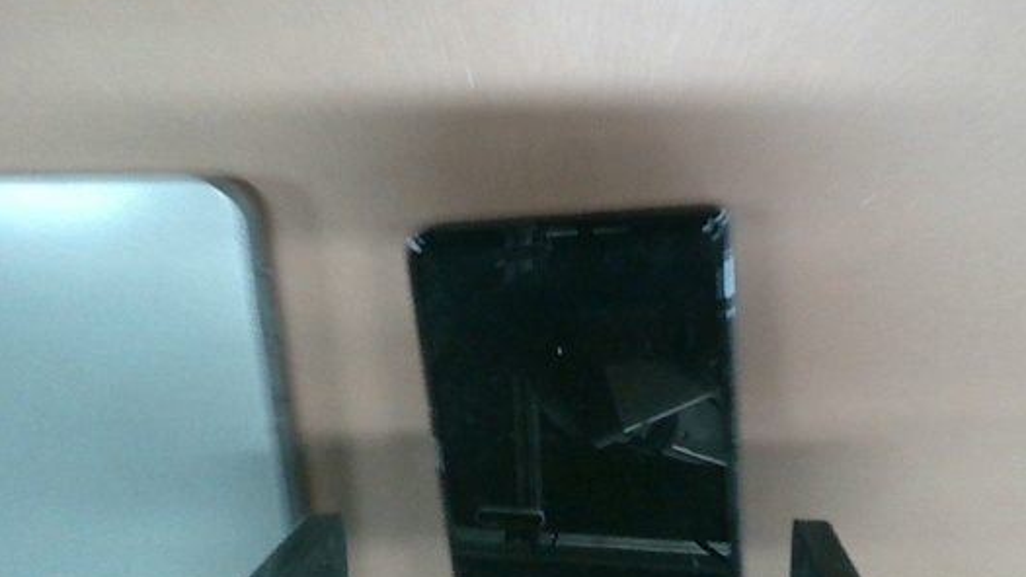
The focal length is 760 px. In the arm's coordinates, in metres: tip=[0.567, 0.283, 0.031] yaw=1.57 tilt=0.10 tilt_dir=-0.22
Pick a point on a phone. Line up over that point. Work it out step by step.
Phone: pixel (586, 457)
Where the gripper would land: (581, 509)
Error right in the picture ≈ 0.002 m
Error up in the picture ≈ 0.014 m
Picture right, in the arm's axes = (cos(yaw), sin(yaw)) = (cos(1.57), sin(1.57)) = (0.001, 1.000)
Picture up, in the arm's axes = (-sin(yaw), cos(yaw)) = (-1.000, 0.001)
Move = error right × picture right + error up × picture up = 0.002 × (0.001, 1.000) + 0.014 × (-1.000, 0.001) = (-0.014, 0.002) m
Target = tip + move = (0.567, 0.283) + (-0.014, 0.002) = (0.553, 0.285) m
Length of the move = √((-0.014)² + 0.002²) = 0.014 m
Already lined up (within 0.02 m)? 0.014 < 0.02, so yes
